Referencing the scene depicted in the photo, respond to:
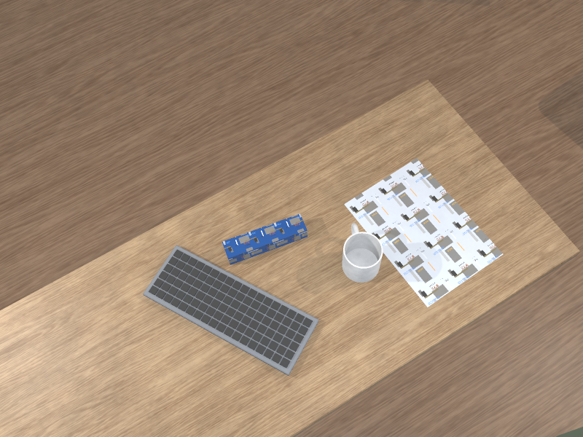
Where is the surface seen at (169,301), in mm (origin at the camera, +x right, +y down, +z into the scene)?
(-258, 177, 1339)

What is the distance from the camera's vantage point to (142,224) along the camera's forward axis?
94.10 inches

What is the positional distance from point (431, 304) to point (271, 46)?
172.4 cm

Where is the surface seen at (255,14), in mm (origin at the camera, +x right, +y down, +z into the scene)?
(-161, -907, 2815)

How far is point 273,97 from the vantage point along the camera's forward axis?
8.584ft

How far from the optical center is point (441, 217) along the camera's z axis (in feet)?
4.64

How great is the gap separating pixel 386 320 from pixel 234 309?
320mm

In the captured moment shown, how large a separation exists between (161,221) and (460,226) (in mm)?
1314

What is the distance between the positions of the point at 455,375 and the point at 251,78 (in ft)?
4.71

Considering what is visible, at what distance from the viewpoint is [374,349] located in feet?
4.25

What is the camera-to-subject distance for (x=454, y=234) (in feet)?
4.58

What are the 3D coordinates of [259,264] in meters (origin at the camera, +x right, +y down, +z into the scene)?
(-0.071, 0.101, 1.385)

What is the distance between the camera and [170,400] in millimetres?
1267

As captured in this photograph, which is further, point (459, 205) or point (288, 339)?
point (459, 205)

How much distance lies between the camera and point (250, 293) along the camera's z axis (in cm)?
133.9

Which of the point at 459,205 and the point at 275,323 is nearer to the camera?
the point at 275,323

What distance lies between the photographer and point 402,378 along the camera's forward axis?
6.905 feet

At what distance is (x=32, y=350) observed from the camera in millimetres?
1323

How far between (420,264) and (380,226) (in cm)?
12.5

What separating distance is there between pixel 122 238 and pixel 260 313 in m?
1.20
